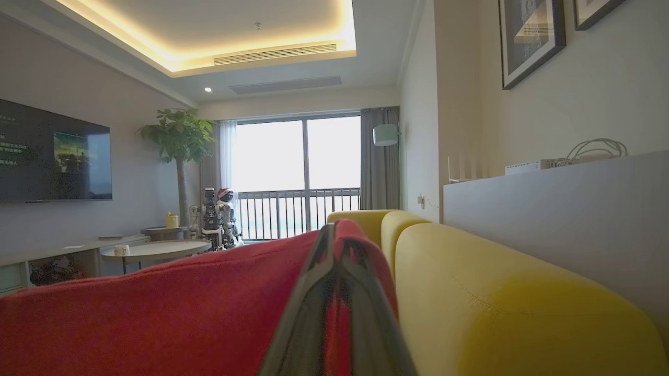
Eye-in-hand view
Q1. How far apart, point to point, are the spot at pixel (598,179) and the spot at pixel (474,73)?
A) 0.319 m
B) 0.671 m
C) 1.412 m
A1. C

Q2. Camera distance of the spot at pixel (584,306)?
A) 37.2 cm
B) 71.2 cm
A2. A

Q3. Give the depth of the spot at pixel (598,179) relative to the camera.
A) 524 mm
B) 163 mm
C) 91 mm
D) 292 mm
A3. A

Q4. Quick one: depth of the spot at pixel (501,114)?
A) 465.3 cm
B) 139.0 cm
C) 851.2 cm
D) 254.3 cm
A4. B

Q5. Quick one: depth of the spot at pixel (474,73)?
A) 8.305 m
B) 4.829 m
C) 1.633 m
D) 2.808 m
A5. C

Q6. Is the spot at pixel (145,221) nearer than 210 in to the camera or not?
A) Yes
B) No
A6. A

